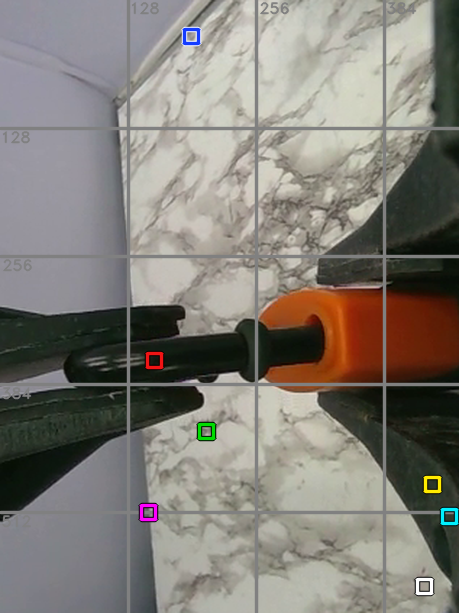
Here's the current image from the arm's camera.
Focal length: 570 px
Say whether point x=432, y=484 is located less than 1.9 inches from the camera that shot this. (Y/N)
N

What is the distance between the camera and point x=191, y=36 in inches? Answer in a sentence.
The distance between the camera and point x=191, y=36 comes out to 28.2 inches.

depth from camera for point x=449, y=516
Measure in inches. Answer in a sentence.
From the lens, point x=449, y=516 is about 2.6 inches away.

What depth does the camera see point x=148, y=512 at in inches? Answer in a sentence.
Point x=148, y=512 sits 28.9 inches from the camera.

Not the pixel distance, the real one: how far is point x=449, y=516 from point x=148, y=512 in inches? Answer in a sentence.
The Euclidean distance from point x=449, y=516 to point x=148, y=512 measures 28.4 inches.

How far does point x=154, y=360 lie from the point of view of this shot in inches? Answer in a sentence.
Judging by eye, point x=154, y=360 is 3.7 inches from the camera.

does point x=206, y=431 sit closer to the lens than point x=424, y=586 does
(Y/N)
N

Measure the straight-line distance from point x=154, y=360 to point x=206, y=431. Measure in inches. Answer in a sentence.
The real-world distance between point x=154, y=360 and point x=206, y=431 is approximately 21.3 inches.

